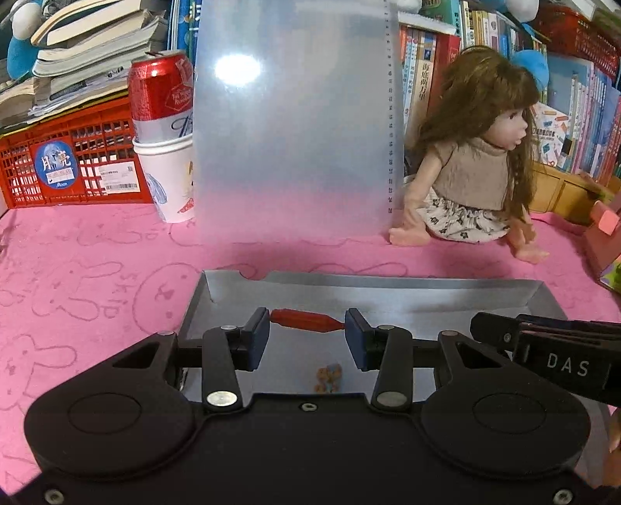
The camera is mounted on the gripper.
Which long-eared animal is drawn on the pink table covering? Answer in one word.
Rabbit

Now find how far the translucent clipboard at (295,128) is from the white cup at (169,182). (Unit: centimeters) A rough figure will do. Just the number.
14

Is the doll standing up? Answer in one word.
No

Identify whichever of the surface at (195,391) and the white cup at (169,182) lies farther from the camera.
white cup at (169,182)

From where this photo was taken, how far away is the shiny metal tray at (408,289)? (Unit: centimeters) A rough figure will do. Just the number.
21

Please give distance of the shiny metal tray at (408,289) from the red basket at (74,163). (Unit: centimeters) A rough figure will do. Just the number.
44

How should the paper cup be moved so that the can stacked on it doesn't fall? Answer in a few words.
Keep it upright and steady

